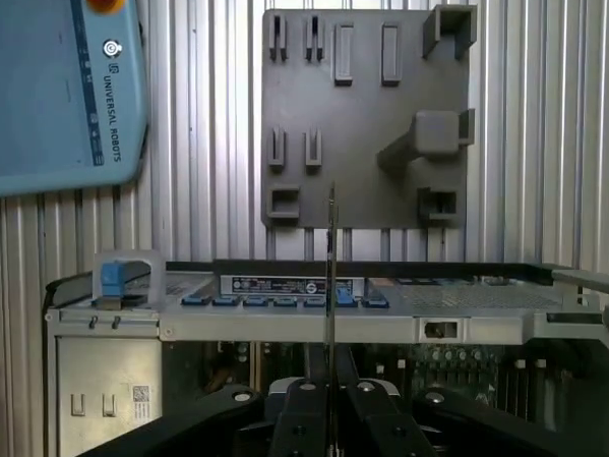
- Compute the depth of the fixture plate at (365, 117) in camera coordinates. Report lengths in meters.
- 0.403 m
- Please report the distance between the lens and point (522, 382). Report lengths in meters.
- 0.397 m
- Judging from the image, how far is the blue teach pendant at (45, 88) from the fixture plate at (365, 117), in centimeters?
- 31.0 cm
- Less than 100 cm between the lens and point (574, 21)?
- yes
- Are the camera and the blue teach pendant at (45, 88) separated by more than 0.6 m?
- no
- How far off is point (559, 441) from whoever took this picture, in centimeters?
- 8.1 cm
